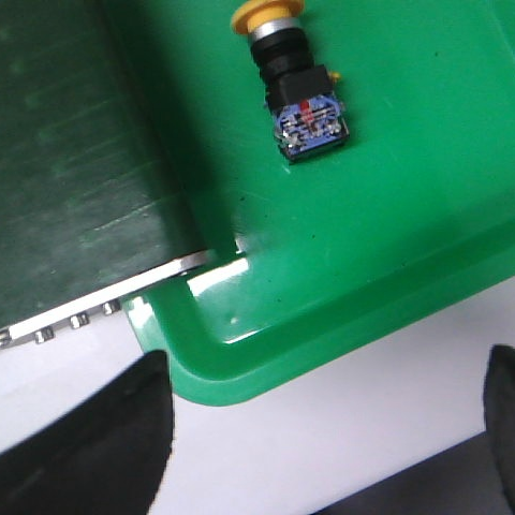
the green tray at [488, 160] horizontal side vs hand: Right
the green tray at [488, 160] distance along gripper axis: 7.5 in
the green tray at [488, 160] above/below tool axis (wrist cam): Up by 0.5 in
